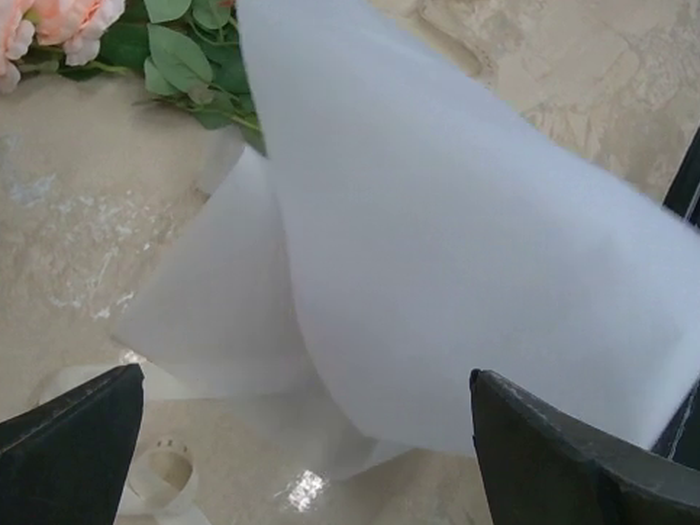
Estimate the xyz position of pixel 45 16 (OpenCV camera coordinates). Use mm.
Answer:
(-191, -154, 353)

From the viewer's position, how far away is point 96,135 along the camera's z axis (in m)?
0.40

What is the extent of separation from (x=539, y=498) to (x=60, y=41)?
1.281 ft

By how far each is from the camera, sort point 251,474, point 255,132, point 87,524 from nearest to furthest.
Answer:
point 87,524, point 251,474, point 255,132

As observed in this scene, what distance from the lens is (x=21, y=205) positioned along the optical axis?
36.6 cm

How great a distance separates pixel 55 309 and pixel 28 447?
29.7 centimetres

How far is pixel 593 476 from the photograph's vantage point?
8.1 cm

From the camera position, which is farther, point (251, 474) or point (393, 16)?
point (393, 16)

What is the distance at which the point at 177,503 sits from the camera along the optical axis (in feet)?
1.13

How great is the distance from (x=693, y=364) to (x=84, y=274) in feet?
1.12

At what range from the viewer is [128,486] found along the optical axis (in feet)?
1.11

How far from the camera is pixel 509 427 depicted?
116 millimetres

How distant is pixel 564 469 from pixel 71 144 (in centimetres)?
39.3

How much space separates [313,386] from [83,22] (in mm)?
284

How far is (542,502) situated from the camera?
9.8 centimetres

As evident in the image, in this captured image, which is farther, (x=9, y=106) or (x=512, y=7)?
(x=512, y=7)

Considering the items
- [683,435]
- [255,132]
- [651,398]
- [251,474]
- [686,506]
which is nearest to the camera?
[686,506]

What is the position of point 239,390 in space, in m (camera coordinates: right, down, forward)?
(-0.075, 0.087, 0.378)

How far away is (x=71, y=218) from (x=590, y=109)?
1.613 feet

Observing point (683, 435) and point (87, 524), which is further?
point (683, 435)

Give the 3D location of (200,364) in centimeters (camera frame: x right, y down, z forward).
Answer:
(-10.1, 6.9, 37.5)

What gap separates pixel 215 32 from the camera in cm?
41.1

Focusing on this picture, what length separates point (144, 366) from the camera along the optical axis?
1.187ft
